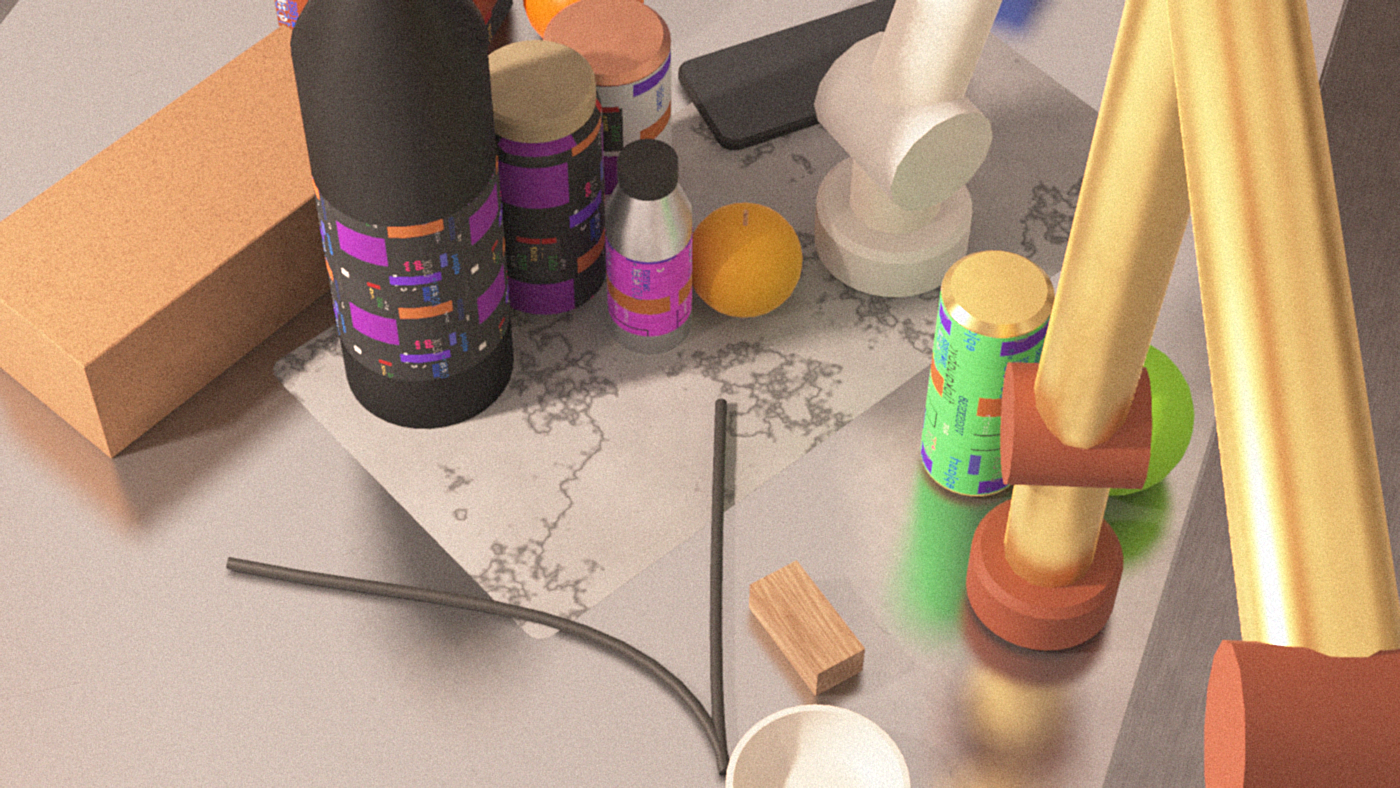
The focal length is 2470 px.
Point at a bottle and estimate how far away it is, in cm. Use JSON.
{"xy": [649, 250], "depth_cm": 122.9}
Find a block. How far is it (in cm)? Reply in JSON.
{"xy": [806, 627], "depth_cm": 116.8}
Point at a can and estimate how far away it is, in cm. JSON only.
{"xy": [975, 360], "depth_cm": 115.2}
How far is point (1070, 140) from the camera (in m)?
1.391
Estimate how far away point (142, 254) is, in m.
1.236
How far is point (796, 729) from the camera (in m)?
1.140
